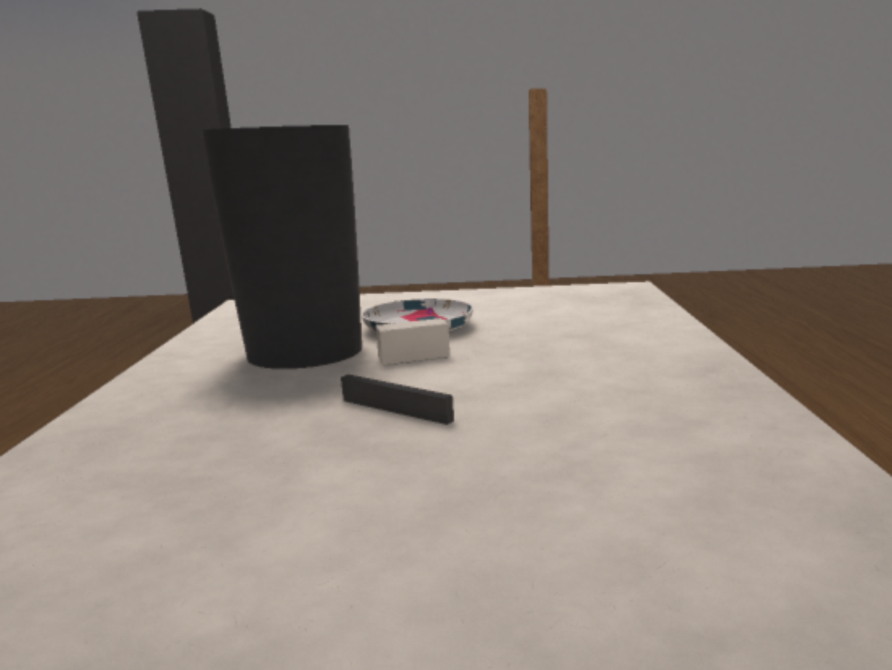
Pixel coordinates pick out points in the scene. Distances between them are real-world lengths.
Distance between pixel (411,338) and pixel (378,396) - 12.8 cm
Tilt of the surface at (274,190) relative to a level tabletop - 88°
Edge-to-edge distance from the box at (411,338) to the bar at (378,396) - 8.9 cm
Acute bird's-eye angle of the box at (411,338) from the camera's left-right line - 15°
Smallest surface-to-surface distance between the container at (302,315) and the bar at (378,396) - 10.4 cm
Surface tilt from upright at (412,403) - 0°
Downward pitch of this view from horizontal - 15°
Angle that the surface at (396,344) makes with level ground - 90°
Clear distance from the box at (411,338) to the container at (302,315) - 2.8 cm
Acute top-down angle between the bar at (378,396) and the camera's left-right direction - 38°
